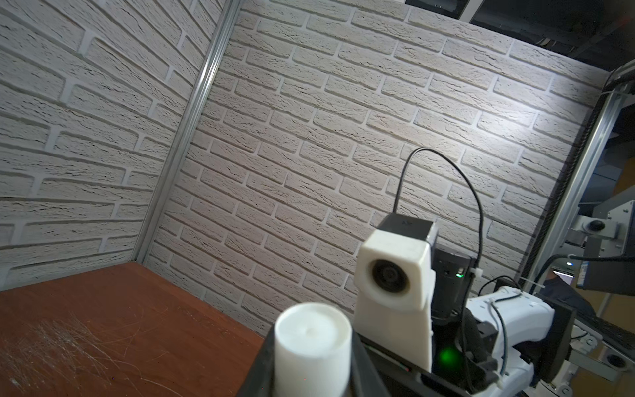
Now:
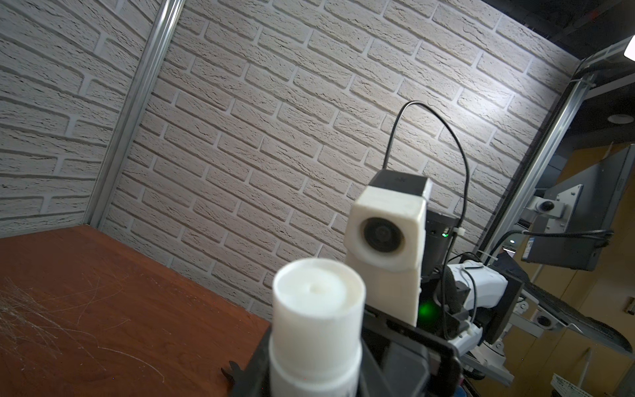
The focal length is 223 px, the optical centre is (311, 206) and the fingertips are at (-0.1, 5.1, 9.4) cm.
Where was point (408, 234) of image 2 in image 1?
[412, 277]
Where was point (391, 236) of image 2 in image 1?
[397, 277]
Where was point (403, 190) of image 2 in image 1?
[408, 233]
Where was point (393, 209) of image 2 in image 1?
[397, 252]
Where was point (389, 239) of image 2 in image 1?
[396, 280]
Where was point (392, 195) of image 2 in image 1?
[397, 239]
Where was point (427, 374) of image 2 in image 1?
out of view
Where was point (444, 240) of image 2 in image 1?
[461, 280]
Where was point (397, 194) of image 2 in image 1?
[402, 237]
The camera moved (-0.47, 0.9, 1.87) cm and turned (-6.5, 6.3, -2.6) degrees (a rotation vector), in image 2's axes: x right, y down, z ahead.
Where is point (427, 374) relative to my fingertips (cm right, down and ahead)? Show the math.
Same point in image 1: out of view, so can't triangulate
Estimated depth ≈ 11.7 cm
Right of the camera ≈ 6.1 cm
Down from the camera ≈ 8.2 cm
From the fingertips = (right, down, depth) - fingertips = (6.1, 8.2, 11.7) - (-0.1, 5.1, 9.4) = (6.2, 3.1, 2.3) cm
Between the fingers? no
